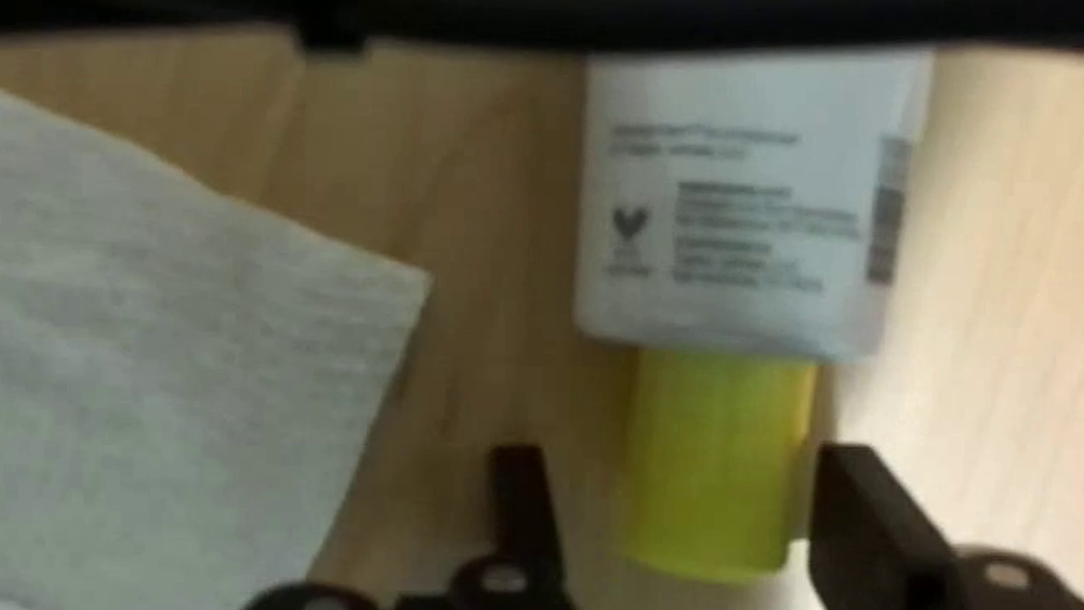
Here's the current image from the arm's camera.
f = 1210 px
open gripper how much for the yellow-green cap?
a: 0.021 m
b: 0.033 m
a: 0.021 m
